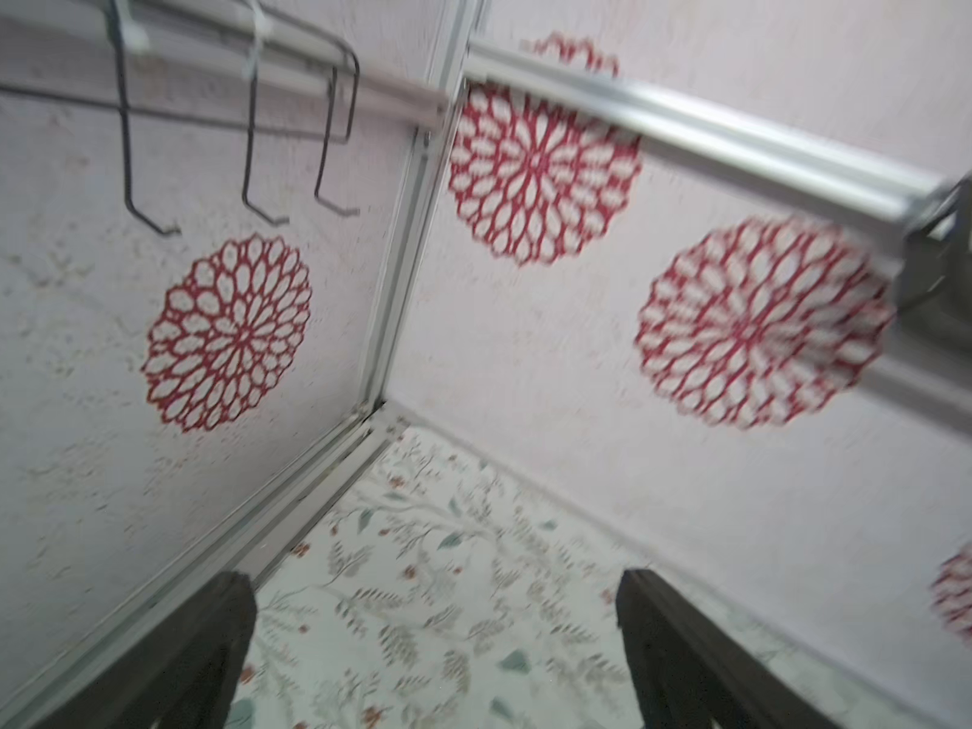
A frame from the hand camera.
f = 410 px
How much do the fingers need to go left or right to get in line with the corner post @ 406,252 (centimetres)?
About 5.9 centimetres to the left.

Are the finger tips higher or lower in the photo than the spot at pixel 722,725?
The finger tips are higher in the photo.

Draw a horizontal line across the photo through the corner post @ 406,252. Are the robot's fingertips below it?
Yes.

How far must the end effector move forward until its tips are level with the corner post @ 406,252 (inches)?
About 17.4 inches along the axis.

